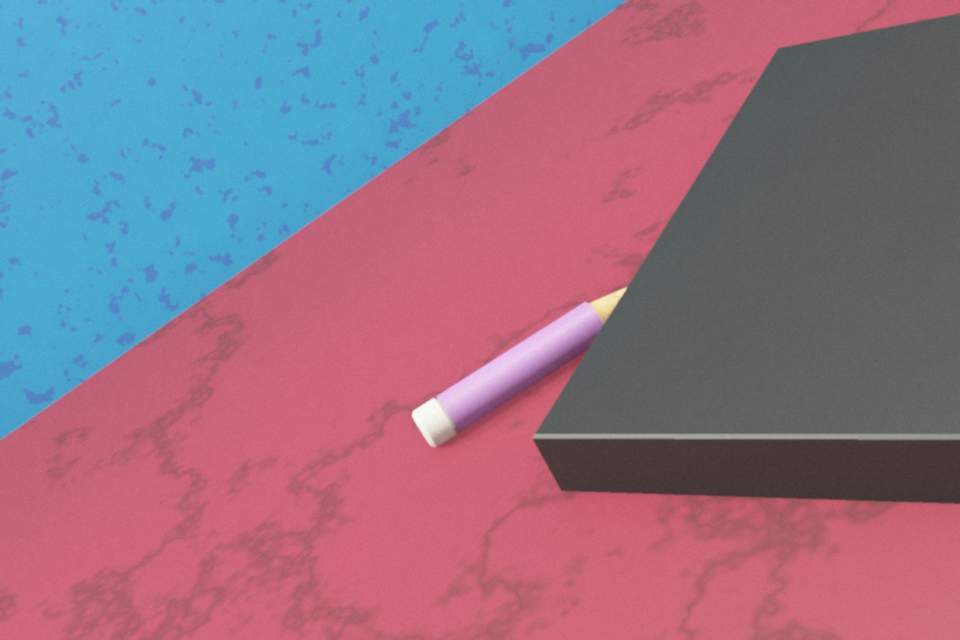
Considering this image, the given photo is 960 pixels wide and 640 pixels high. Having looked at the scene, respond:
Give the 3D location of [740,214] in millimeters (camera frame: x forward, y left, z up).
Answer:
(384, -74, 30)

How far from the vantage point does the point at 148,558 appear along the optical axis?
0.416m

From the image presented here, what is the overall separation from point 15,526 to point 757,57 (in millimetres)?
319

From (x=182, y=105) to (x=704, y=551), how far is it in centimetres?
45.2

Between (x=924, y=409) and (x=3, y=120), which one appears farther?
(x=3, y=120)

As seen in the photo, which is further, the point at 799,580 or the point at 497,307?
the point at 497,307

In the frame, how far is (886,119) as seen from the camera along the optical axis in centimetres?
39.1

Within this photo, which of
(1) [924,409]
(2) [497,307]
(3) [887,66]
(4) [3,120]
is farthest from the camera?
(4) [3,120]

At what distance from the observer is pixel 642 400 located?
33.3cm

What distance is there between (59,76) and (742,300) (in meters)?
0.419

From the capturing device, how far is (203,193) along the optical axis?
0.699 m

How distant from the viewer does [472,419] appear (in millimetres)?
392

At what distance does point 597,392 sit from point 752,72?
0.207m

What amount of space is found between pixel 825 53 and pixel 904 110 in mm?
59

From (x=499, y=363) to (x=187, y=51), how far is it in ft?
1.159

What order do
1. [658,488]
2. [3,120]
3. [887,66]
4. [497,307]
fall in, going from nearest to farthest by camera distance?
[658,488] → [887,66] → [497,307] → [3,120]

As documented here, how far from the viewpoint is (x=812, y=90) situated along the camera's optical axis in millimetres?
426

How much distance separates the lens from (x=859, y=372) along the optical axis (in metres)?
0.305

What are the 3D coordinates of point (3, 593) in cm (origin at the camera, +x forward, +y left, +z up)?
(43.8, 15.3, -8.8)

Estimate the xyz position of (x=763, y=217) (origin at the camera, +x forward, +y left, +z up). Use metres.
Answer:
(0.378, -0.079, 0.028)

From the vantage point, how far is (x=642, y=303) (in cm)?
36.9

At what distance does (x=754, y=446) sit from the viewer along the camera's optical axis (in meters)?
0.306
